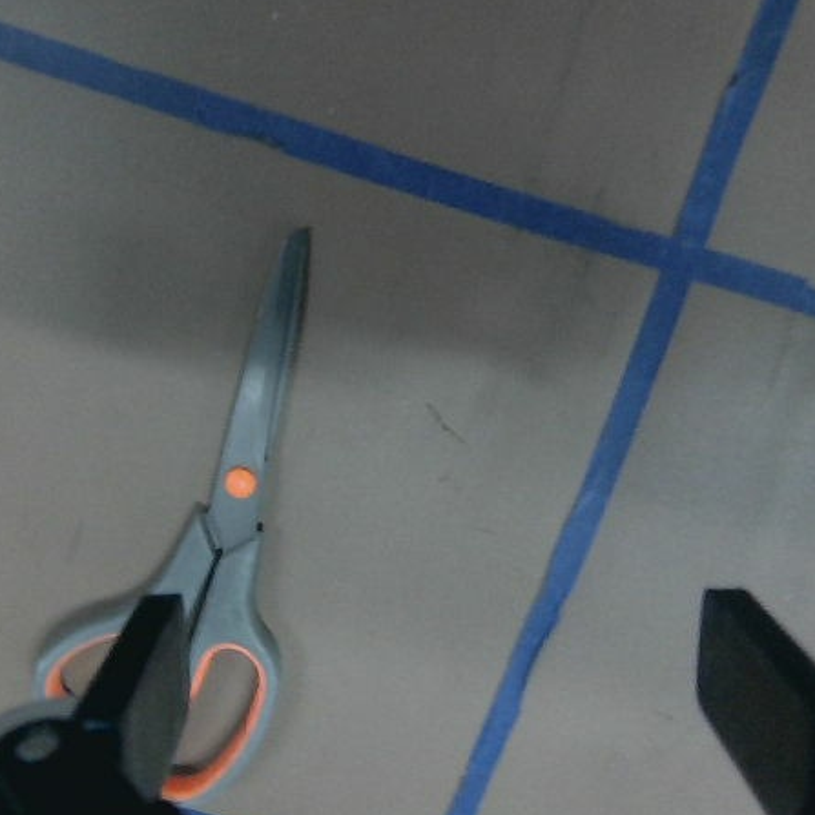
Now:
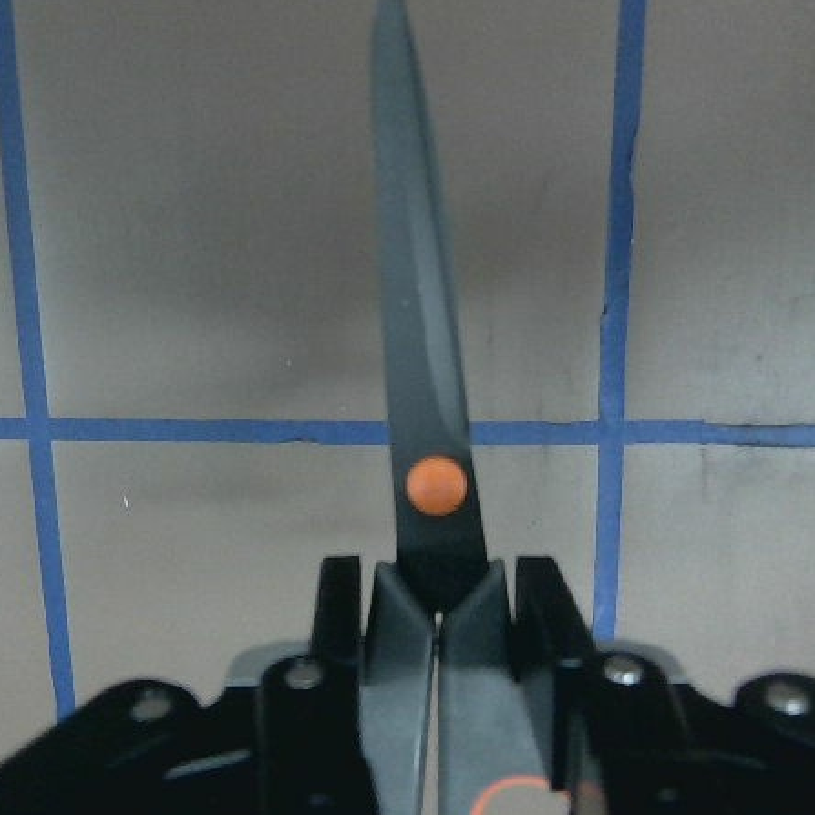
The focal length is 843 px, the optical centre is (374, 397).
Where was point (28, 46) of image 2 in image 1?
out of view
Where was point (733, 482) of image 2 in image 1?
[813, 374]
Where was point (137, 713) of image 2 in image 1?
on the gripper
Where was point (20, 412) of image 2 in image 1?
out of view
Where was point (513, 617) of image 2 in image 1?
on the gripper
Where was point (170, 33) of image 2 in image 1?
out of view
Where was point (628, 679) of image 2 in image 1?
on the gripper
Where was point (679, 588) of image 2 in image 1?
[696, 493]
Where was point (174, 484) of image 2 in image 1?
[61, 147]
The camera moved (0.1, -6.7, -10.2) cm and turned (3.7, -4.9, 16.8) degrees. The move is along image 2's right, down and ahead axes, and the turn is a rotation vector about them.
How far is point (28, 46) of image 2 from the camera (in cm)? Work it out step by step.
Same point in image 1: out of view, so can't triangulate
Estimated depth ≈ 33.2 cm
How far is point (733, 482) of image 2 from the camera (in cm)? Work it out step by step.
Same point in image 1: (813, 374)
Lens distortion: small
With the camera's turn undone = (813, 374) rotated by (-3.7, 4.9, -16.8) degrees = (887, 286)
Parallax in y = 286 − 482 = -196 px
Pixels from centre = 286 − 397 = -111 px
Depth = (focal length × move down − pixels from centre × move ahead) / parallax = (843 × (-6.7) − (-111) × (-10.2)) / (-196) = (-5648.1 − 1132.2) / (-196) = -6780.3 / (-196) = 34.6 cm
